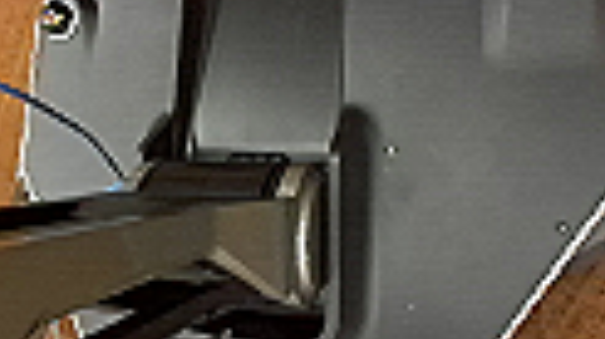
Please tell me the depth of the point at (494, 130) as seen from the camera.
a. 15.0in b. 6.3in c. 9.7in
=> a
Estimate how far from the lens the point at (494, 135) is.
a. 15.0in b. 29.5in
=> a
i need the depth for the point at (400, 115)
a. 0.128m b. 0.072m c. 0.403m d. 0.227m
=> c
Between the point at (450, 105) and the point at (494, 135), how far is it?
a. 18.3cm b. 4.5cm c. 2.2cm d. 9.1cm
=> b
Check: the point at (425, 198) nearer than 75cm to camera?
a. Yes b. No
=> a
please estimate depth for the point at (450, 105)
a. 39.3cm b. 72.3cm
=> a
